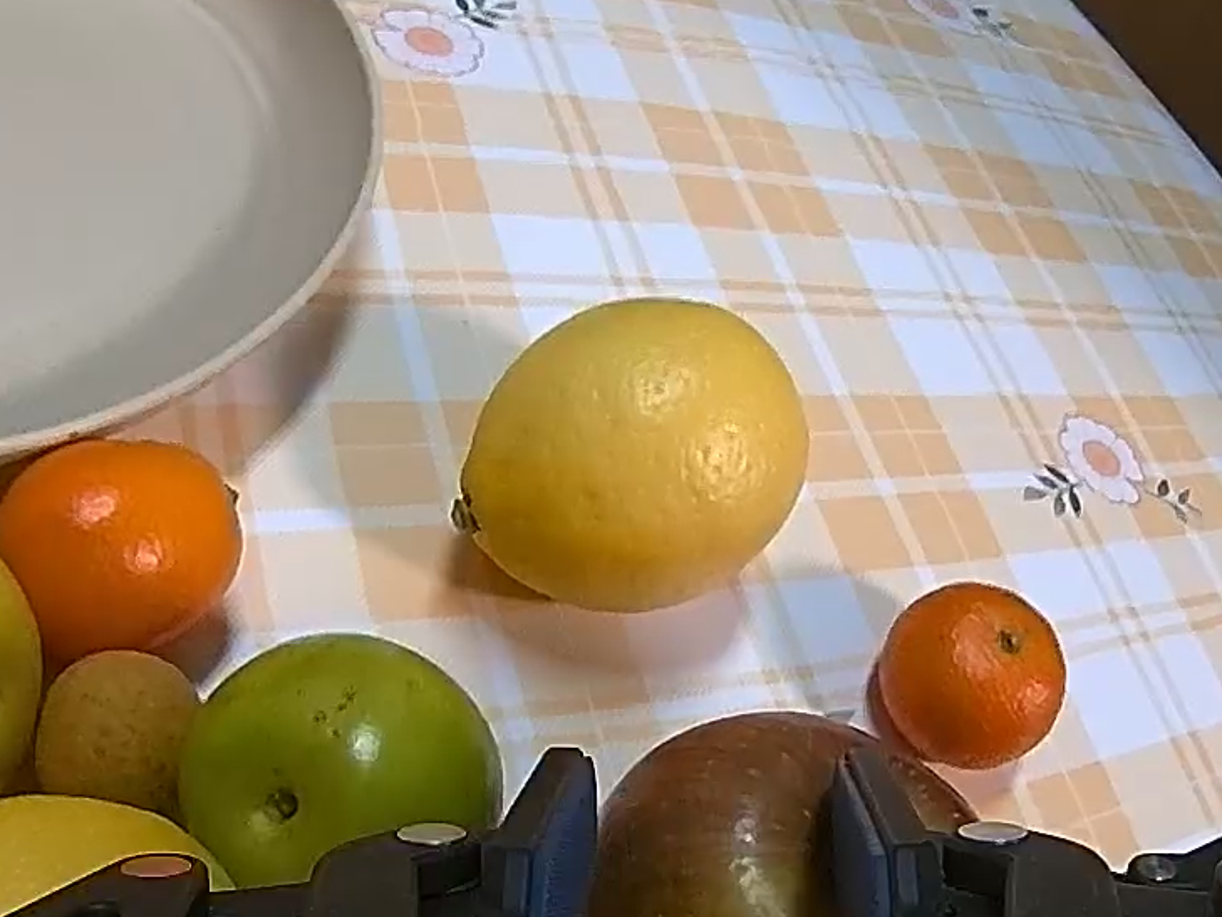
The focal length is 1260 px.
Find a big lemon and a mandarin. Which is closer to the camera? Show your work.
Big lemon: at (642, 450), depth ≈ 20.7 cm
Mandarin: at (973, 671), depth ≈ 23.9 cm
Compare the depths: 20.7 < 23.9
Answer: big lemon
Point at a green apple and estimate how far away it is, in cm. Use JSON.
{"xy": [341, 751], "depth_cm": 15.9}
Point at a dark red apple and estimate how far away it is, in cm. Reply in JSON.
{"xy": [735, 911], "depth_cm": 14.7}
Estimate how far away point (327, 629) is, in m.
0.215
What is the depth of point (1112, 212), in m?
0.437
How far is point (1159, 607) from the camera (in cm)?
32.0
